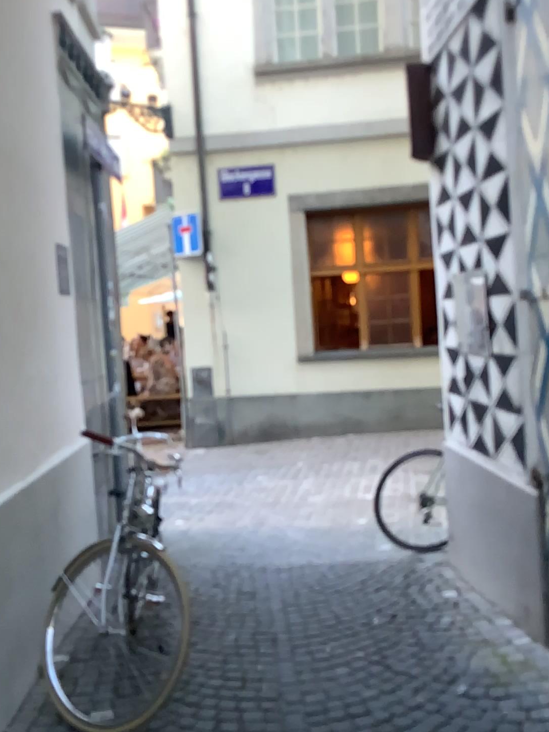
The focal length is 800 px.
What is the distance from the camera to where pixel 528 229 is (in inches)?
124

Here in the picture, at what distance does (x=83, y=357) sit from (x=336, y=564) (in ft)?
6.55

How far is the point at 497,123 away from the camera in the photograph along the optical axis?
3363 millimetres

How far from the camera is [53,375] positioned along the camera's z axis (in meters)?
4.13

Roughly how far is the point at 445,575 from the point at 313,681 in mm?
1471

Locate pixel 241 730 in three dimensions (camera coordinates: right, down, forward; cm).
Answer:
(-12, 129, 284)

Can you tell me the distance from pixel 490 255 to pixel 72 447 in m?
2.45

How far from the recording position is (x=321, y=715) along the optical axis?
115 inches

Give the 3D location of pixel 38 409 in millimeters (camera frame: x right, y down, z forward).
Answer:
(-1105, 206, 3754)

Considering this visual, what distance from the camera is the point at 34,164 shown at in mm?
3936

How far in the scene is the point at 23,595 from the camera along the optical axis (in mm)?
3209

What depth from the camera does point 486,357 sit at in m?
3.83

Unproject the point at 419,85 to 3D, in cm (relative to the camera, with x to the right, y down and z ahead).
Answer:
(84, -162, 457)

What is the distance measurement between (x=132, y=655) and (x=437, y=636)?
54.8 inches

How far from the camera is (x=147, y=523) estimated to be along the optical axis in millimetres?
3219

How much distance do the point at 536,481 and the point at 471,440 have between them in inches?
35.5

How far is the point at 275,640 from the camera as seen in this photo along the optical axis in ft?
12.1
